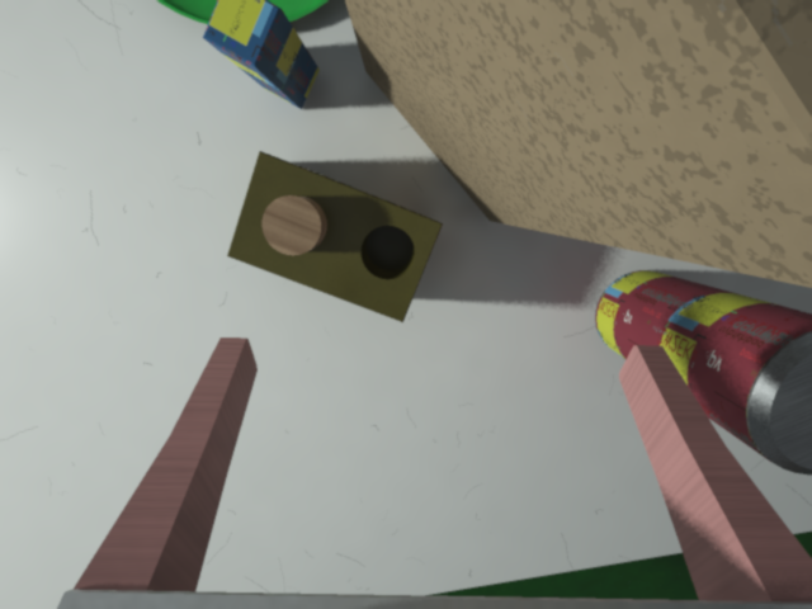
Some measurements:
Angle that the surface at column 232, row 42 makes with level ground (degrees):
1°
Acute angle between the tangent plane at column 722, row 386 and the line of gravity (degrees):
0°
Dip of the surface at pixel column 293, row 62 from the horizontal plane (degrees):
90°
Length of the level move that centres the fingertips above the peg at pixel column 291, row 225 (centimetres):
6.6 centimeters
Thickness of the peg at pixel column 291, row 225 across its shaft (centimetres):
2.5 centimeters
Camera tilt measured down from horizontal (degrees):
78°
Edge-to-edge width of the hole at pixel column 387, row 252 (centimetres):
2.5 centimeters
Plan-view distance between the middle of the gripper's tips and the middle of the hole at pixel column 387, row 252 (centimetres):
2.6 centimeters
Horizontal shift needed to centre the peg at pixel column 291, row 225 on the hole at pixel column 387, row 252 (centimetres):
4.2 centimeters
